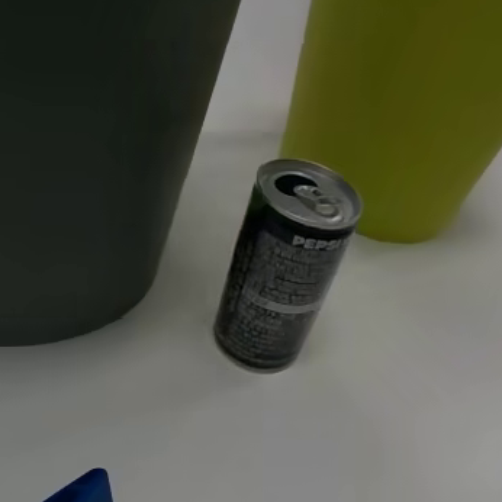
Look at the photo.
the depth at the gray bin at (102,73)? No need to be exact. About 19 centimeters
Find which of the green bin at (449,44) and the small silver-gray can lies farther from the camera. The green bin
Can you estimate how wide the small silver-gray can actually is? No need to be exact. About 5 centimeters
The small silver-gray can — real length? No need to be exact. About 12 centimeters
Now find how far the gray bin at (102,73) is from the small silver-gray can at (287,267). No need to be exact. About 11 centimeters
